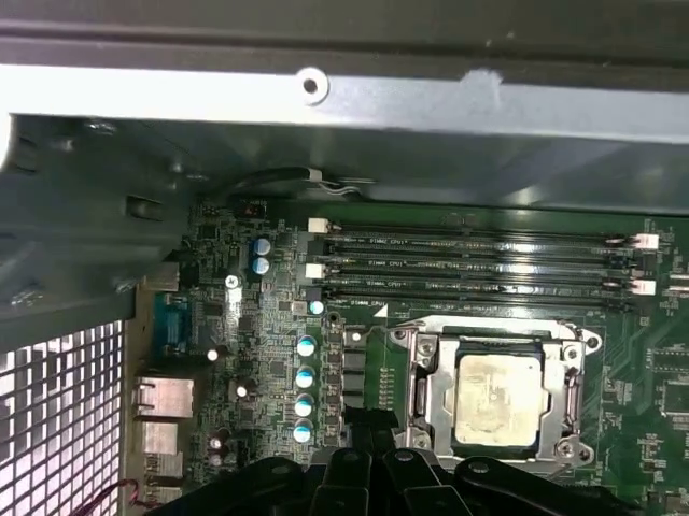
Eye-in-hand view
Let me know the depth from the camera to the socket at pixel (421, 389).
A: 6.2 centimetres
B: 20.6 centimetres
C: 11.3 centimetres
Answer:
B
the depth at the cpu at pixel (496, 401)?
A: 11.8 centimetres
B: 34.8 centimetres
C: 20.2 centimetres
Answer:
C
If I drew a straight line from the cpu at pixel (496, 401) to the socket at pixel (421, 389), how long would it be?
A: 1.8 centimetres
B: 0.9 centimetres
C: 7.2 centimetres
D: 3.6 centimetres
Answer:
D
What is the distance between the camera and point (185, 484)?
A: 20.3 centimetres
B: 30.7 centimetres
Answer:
A
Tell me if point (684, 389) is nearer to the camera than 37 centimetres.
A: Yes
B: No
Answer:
A
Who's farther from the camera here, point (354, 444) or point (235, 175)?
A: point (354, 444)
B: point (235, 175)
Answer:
B
